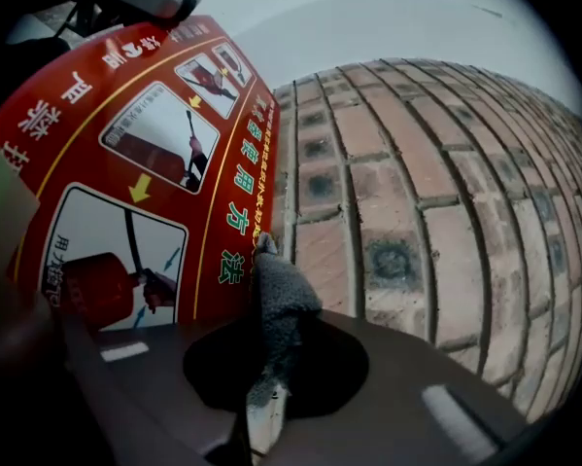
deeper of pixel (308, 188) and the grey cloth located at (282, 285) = pixel (308, 188)
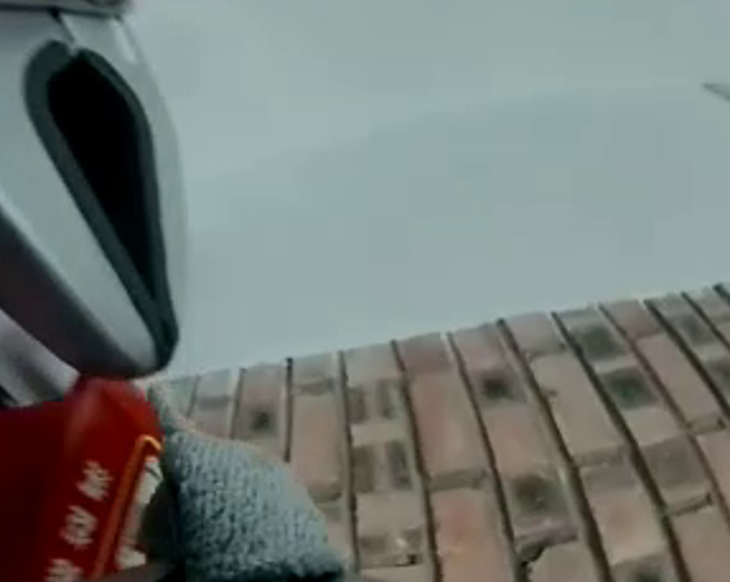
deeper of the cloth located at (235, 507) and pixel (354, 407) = pixel (354, 407)
